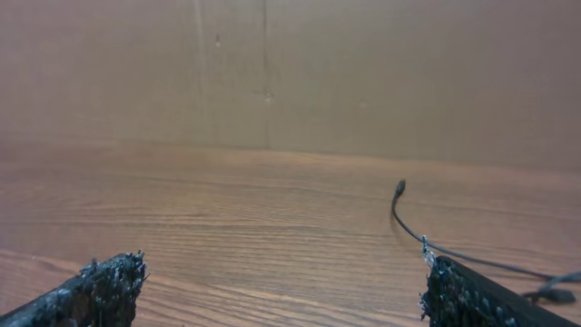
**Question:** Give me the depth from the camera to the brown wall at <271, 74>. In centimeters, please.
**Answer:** The camera is 59.0 cm from the brown wall at <271, 74>.

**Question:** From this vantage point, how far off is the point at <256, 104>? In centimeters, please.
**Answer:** About 62.1 cm from the camera.

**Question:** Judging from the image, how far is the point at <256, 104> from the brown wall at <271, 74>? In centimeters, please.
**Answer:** Estimated: 7.1 cm.

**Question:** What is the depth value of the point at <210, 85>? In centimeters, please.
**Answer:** That's 62.5 cm.

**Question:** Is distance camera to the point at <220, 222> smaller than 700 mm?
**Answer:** Yep.

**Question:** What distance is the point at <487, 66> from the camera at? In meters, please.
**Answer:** 0.510 m.

